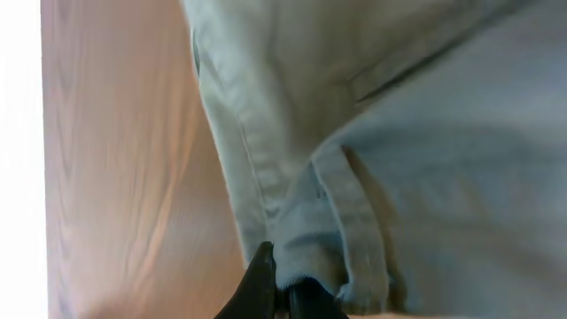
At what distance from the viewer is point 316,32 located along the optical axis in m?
0.14

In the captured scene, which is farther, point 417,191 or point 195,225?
point 195,225

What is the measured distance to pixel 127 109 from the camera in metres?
0.28

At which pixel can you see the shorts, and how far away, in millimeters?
(399, 133), 130 millimeters

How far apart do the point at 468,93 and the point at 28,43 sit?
51.6 centimetres

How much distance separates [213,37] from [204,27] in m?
0.01

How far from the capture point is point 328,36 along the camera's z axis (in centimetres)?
14.2

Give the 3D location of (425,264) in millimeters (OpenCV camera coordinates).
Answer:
(66, 48, 130)

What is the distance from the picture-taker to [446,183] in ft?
0.41

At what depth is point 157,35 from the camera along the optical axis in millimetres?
226

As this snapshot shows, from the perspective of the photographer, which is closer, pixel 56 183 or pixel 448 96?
pixel 448 96

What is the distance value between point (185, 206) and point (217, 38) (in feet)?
0.46

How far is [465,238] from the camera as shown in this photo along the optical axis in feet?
0.39

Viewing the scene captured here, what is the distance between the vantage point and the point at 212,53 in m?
0.19

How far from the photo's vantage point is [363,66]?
13.5 cm

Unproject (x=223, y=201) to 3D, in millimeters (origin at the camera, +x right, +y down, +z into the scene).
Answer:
(-43, 32, 215)

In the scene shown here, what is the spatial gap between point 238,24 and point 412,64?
0.10 metres

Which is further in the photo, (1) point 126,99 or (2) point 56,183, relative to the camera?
(2) point 56,183
